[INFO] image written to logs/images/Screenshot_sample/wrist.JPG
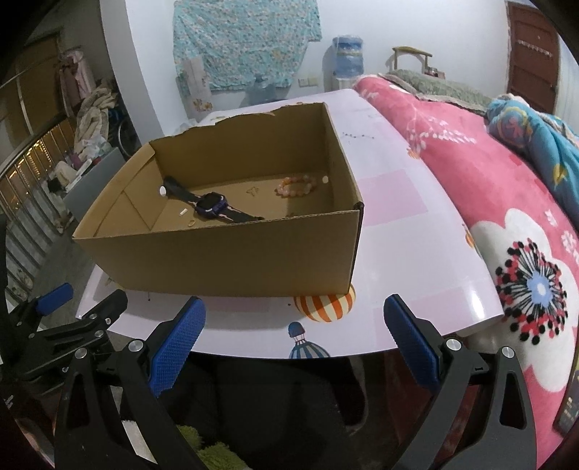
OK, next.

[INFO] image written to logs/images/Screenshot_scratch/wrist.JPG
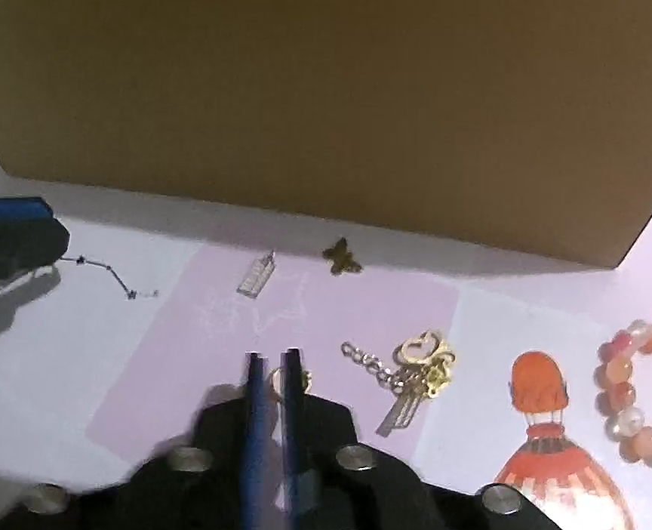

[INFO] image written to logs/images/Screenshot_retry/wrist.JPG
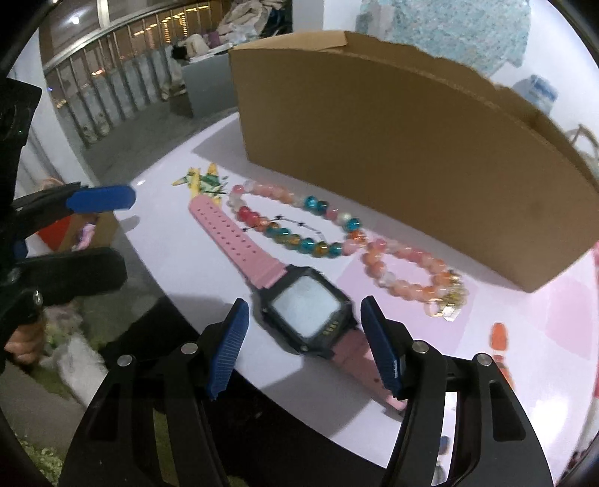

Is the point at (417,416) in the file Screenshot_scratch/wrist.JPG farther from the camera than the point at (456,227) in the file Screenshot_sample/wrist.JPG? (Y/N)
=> N
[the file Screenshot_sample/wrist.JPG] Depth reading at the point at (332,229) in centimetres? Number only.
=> 12.3
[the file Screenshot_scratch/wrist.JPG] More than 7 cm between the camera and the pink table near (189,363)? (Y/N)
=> Y
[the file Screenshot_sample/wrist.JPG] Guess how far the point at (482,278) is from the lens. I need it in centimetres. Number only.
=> 16.5
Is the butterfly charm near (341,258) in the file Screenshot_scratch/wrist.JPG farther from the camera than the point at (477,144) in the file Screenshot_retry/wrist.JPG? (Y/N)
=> Y
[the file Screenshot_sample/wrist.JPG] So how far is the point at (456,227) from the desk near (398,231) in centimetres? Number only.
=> 7.5
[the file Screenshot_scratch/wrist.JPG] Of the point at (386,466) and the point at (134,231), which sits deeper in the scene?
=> point at (134,231)
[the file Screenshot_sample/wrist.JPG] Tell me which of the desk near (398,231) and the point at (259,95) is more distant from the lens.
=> point at (259,95)
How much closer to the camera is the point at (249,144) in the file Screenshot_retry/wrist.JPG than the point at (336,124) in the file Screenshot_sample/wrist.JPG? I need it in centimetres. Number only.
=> 23.4
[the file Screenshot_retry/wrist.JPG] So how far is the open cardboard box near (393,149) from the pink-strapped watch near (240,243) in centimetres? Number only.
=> 11.9
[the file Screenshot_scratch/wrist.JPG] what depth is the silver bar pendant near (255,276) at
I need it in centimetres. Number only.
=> 16.2
